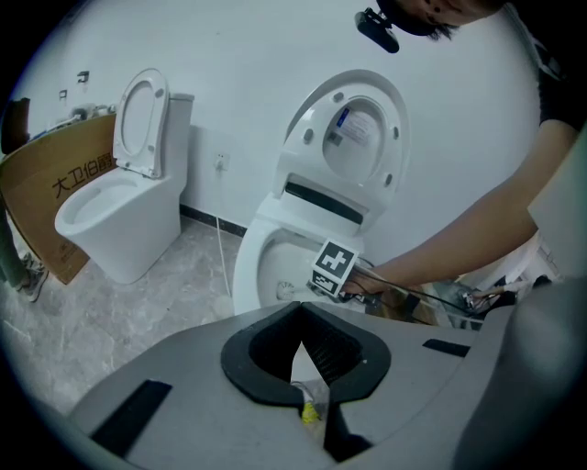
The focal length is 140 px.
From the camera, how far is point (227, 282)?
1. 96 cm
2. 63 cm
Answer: 2
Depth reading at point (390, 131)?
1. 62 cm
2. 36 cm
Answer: 2
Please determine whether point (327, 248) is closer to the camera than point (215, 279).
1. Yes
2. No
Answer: 1
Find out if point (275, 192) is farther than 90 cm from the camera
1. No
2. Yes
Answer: 1
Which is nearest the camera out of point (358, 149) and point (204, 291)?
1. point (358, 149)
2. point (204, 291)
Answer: 1
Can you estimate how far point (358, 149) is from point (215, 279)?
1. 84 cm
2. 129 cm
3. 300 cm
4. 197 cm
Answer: 1
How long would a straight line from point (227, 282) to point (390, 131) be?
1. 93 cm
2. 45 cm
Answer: 1
